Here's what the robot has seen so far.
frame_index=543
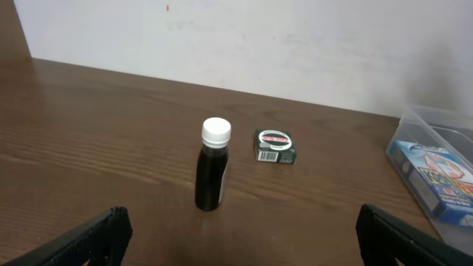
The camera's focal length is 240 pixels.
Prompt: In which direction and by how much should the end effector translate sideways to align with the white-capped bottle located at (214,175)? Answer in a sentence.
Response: To be in line with the white-capped bottle located at (214,175), the fingertips should slide 25 millimetres to the left.

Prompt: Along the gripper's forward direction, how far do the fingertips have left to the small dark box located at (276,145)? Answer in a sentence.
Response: The axial distance from the jaws to the small dark box located at (276,145) is 268 millimetres.

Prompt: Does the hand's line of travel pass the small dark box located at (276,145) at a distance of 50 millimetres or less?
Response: No

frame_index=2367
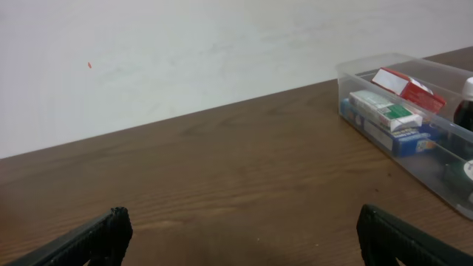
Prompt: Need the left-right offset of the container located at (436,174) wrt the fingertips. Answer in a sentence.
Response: Relative to the jaws, the side-to-side position of the container located at (436,174) is 242 millimetres to the right.

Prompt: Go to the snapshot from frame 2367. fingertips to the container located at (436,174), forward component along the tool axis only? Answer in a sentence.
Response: In the gripper's forward direction, the gap from the tips to the container located at (436,174) measures 169 millimetres.

